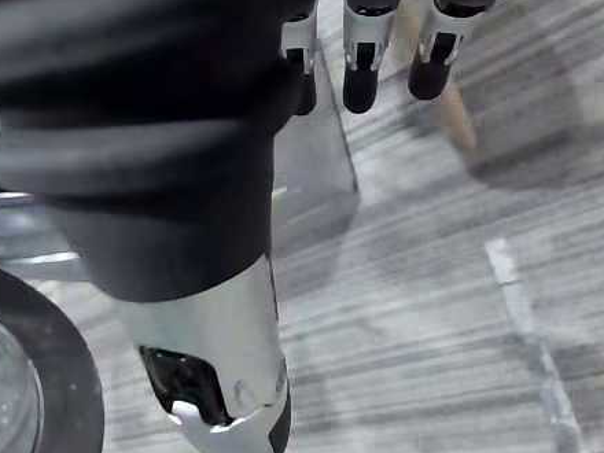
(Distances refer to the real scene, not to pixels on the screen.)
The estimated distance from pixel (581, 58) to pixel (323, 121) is 36.4 cm.
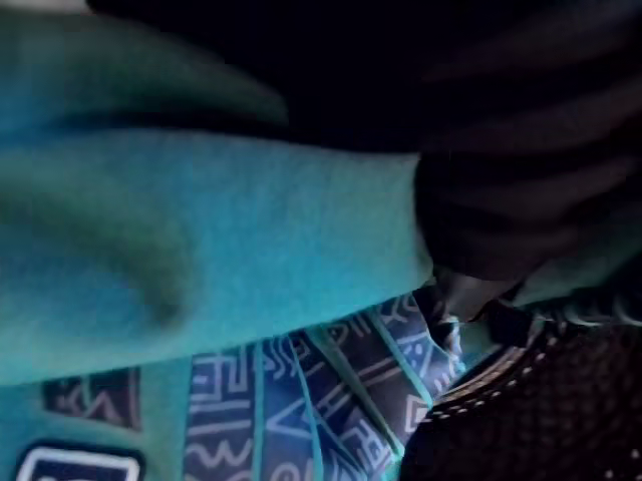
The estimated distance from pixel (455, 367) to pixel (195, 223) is 10.1 cm.
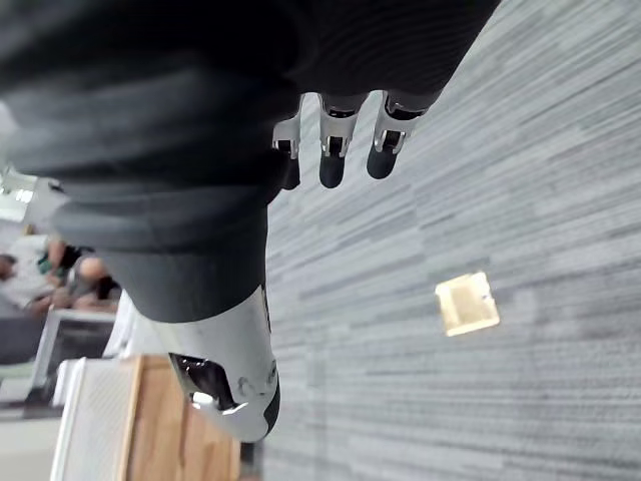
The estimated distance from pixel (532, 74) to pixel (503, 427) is 66.1 cm.
